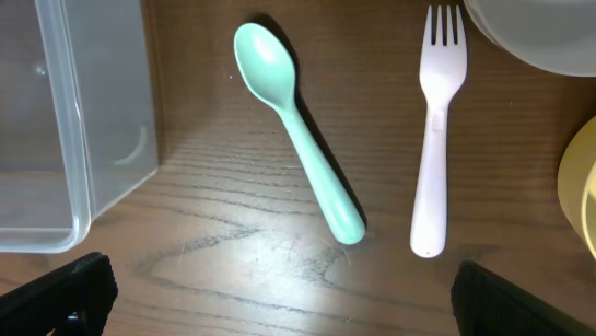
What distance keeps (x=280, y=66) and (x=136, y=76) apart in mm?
101

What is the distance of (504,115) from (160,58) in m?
0.224

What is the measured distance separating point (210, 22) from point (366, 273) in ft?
0.666

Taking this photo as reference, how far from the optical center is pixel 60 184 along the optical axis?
26.9cm

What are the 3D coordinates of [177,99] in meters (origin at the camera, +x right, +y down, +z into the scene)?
(-0.084, -0.048, 0.241)

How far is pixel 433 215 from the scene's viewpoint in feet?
0.773

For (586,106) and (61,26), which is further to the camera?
(586,106)

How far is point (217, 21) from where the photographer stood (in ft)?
0.739

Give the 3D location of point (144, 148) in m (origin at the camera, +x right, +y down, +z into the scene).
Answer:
(-0.111, -0.014, 0.250)

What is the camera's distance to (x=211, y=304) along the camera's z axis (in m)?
0.282

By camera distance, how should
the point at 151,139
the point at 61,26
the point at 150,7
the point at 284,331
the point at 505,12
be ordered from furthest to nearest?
the point at 284,331
the point at 151,139
the point at 150,7
the point at 505,12
the point at 61,26

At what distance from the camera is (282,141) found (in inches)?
9.50

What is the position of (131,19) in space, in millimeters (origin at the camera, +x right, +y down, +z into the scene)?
(-111, -100, 228)

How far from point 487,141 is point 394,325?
14.6 centimetres

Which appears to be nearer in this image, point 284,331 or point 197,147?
point 197,147

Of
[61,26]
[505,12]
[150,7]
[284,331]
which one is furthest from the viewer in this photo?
[284,331]

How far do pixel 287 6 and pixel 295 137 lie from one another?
0.270 feet

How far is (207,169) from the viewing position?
25.2cm

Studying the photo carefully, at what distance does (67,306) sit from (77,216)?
0.307 feet

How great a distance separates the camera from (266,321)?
0.918ft

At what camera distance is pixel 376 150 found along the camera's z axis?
0.235 m

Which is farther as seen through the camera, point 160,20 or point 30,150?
point 30,150

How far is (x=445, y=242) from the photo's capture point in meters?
0.246
